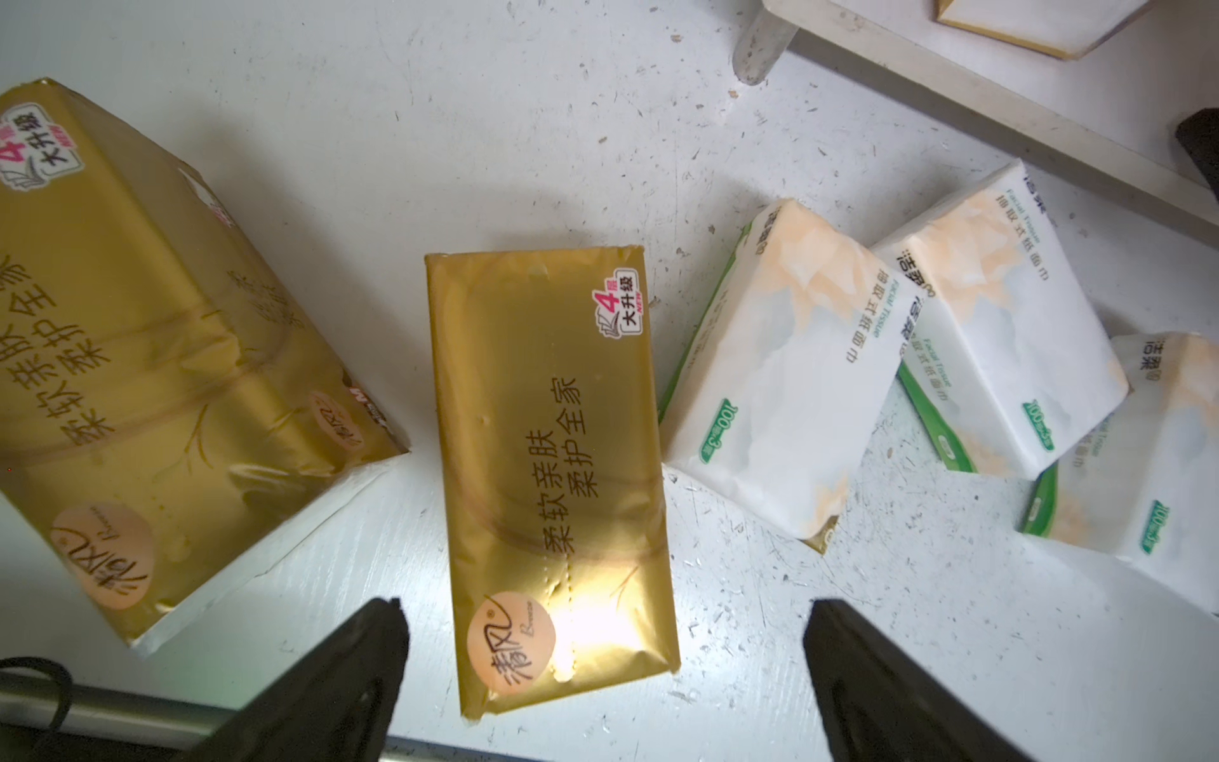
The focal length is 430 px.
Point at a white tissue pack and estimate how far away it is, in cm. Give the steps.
Position in the image: (776, 392)
Endpoints: (731, 499), (856, 242)
Apparent size = sqrt((856 - 731)^2 + (499 - 242)^2) = 286 px
Physical size: about 12.7 cm
Distance from the camera = focal length * physical size / apparent size = 430 * 12.7 / 286 = 19.1 cm
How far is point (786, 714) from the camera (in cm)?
23.9
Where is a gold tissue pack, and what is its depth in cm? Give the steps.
Position in the image: (565, 623)
Endpoints: (444, 487), (660, 468)
Apparent size = sqrt((660 - 444)^2 + (487 - 468)^2) = 217 px
Physical size: about 7.8 cm
Distance from the camera = focal length * physical size / apparent size = 430 * 7.8 / 217 = 15.5 cm
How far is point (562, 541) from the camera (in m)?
0.15
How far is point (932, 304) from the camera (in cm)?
21.8
